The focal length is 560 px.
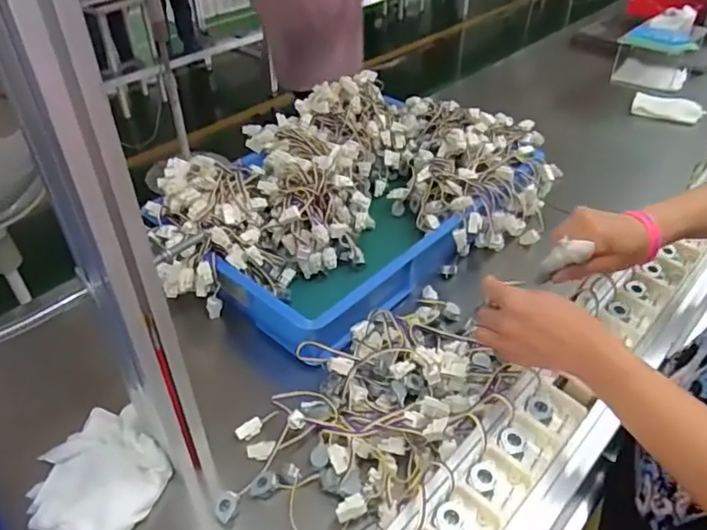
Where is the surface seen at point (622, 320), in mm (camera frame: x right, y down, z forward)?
(308, 64, 647)

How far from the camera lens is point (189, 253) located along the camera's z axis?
81.6 centimetres

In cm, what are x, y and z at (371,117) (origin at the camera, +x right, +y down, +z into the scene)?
(3.6, -29.7, 113.3)

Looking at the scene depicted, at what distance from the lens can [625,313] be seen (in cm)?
65.5

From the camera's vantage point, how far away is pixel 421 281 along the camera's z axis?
895 millimetres

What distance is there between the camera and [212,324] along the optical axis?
2.836ft

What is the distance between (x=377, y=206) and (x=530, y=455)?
62.0 cm

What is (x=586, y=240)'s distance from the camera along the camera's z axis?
1.889 feet

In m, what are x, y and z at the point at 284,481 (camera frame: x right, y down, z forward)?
(-0.078, 0.245, 0.638)

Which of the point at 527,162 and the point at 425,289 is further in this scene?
the point at 527,162

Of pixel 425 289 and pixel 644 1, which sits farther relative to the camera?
pixel 644 1

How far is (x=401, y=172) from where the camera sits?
3.674 ft

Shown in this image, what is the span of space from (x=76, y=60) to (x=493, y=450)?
1.511ft

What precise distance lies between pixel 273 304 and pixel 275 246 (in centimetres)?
16.7

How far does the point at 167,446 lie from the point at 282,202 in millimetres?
422

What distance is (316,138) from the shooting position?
1.089m

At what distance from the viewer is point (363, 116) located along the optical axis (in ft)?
3.737

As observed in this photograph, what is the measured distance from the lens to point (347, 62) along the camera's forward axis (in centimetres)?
178.1

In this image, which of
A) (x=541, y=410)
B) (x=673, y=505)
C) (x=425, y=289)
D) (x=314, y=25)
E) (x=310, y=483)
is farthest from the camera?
(x=314, y=25)

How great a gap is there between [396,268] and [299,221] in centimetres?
18.4

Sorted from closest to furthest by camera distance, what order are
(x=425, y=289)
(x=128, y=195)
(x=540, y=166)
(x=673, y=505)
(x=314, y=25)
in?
(x=128, y=195)
(x=673, y=505)
(x=425, y=289)
(x=540, y=166)
(x=314, y=25)

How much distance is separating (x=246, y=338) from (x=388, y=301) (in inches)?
8.82

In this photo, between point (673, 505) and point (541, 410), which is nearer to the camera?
point (673, 505)
